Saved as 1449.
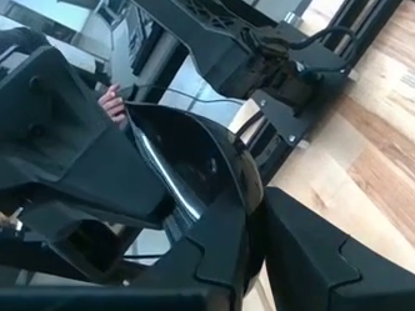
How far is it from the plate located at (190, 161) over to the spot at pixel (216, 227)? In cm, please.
4.4
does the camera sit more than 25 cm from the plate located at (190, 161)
No
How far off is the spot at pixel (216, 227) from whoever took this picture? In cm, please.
7.9
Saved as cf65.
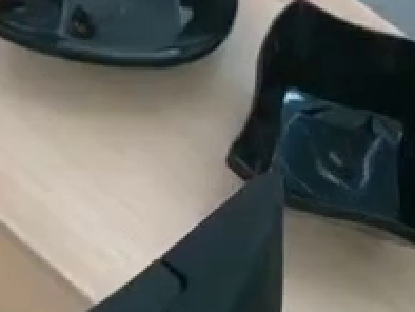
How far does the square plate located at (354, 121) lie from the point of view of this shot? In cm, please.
25.2
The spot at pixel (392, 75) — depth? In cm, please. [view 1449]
44.8
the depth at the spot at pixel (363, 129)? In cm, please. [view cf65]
24.9
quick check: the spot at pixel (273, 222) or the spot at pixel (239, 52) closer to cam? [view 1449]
spot at pixel (273, 222)
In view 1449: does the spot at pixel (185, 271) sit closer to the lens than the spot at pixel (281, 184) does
Yes
